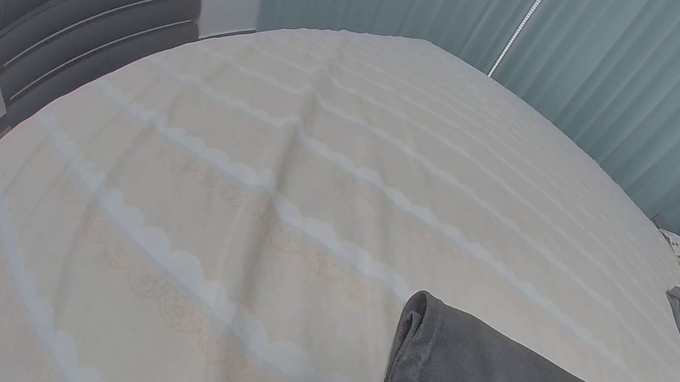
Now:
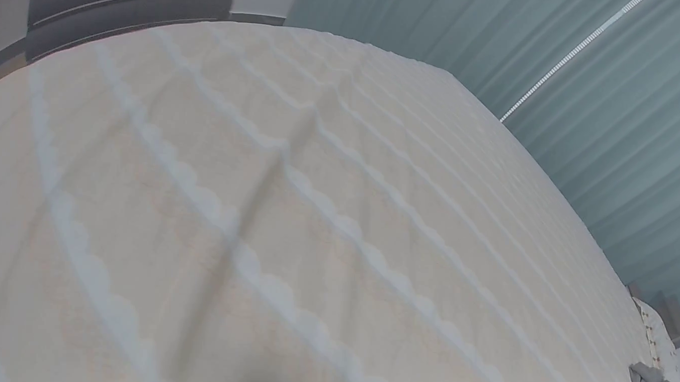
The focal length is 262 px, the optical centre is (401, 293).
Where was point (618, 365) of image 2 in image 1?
[654, 289]
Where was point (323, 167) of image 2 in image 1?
[334, 133]
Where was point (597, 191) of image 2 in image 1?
[601, 127]
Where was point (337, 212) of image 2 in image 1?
[356, 166]
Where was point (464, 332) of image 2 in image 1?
[493, 253]
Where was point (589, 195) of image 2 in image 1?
[595, 132]
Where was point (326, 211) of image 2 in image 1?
[346, 166]
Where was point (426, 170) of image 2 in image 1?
[426, 124]
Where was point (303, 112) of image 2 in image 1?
[304, 95]
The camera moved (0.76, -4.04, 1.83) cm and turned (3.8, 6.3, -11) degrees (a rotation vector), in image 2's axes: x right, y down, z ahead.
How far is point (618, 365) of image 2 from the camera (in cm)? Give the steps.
Same point in image 1: (654, 289)
Lens distortion: too large to triangulate
Estimated depth ≈ 47.9 cm
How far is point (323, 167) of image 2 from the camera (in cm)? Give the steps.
Same point in image 1: (334, 133)
Lens distortion: too large to triangulate
Estimated depth ≈ 20.6 cm
